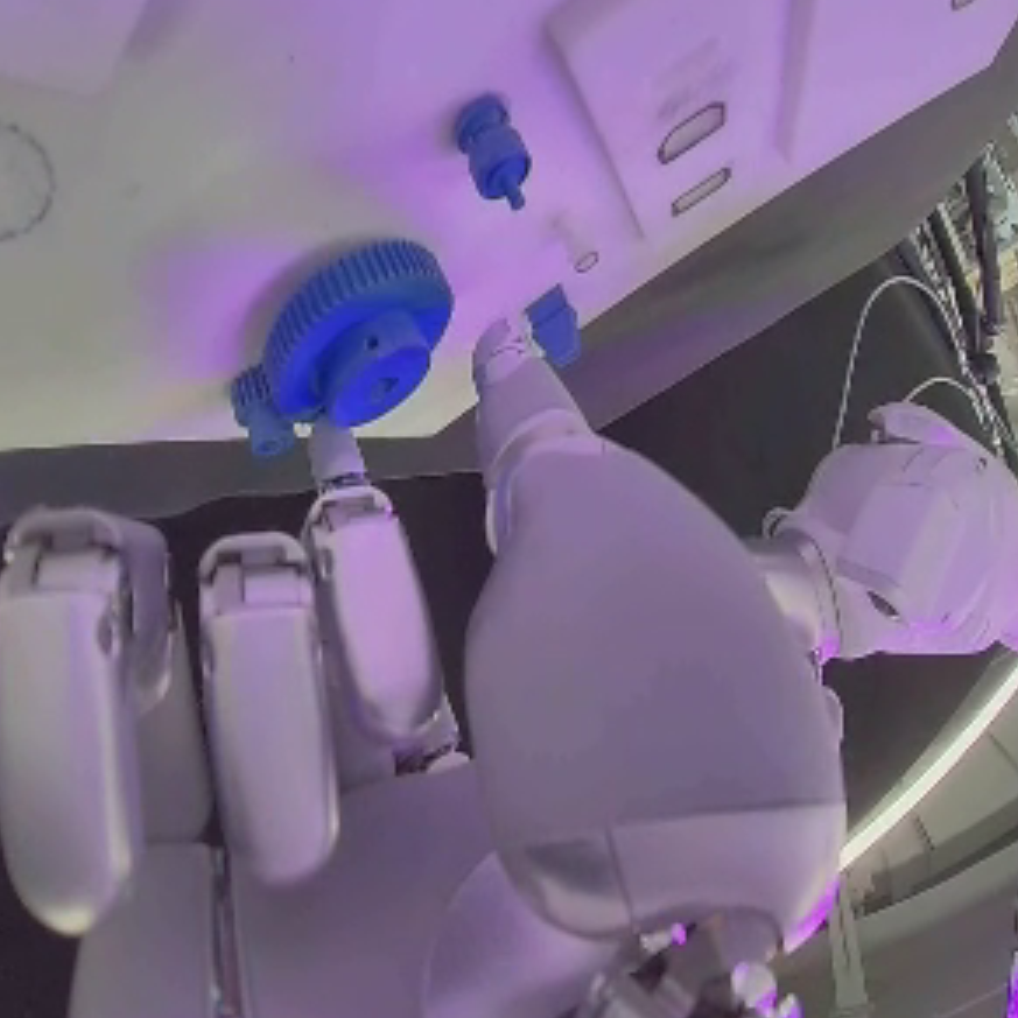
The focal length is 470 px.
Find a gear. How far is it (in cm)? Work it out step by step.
Location: (351, 337)
Endpoints: (280, 413), (431, 262)
Apparent size = sqrt((431 - 280)^2 + (413 - 262)^2) = 214 px
True size ≈ 5.8 cm
Distance from the camera = focal length * true size / apparent size = 470 * 5.8 / 214 = 12.7 cm
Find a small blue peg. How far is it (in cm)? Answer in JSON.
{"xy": [491, 152], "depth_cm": 9.6}
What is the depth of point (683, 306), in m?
0.304
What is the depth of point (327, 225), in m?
0.110
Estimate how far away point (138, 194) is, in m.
0.073
